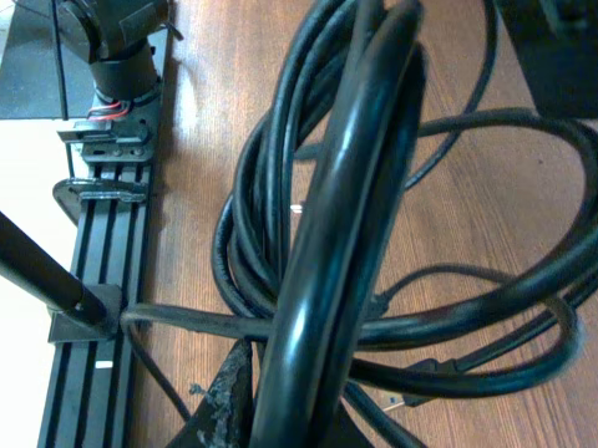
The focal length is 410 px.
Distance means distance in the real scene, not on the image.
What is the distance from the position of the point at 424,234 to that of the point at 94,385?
0.33 meters

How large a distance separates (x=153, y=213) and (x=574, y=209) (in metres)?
0.45

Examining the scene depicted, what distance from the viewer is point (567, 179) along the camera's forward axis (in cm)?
47.4

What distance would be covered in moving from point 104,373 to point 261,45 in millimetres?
424

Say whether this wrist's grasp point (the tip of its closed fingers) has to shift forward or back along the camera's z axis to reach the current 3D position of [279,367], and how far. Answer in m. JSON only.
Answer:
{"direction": "back", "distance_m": 0.037}

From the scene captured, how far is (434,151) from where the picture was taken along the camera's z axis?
18.35 inches

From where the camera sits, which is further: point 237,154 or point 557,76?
point 237,154

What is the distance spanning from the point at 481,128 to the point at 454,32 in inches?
6.82

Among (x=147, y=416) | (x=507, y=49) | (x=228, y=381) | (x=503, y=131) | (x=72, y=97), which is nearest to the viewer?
(x=228, y=381)

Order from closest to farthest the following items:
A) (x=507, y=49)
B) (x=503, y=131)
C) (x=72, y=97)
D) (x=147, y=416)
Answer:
(x=147, y=416) → (x=72, y=97) → (x=503, y=131) → (x=507, y=49)

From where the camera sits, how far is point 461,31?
58.0 centimetres

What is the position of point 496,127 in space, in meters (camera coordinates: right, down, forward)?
(0.237, -0.116, 0.499)

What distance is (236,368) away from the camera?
0.255 feet

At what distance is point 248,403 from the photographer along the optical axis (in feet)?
0.21

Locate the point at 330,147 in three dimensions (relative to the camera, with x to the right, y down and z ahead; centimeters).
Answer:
(0.4, -1.1, 5.9)

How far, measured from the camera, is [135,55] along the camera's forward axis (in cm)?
37.4

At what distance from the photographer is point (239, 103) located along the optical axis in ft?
1.55

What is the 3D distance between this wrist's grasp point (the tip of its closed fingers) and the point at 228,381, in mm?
24

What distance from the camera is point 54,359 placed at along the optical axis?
30.4 centimetres

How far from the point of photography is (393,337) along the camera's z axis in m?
0.08

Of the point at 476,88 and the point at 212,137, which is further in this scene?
the point at 476,88

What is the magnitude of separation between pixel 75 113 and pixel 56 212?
11.2 cm

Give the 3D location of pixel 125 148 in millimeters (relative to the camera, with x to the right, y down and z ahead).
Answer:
(-173, -75, 392)

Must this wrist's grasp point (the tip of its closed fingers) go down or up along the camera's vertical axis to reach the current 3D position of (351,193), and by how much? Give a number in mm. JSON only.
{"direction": "up", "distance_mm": 39}

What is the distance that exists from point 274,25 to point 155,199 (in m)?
0.30

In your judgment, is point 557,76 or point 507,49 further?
point 507,49

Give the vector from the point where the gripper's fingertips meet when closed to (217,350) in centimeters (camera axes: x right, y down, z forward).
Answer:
(-6.4, 7.3, 24.6)
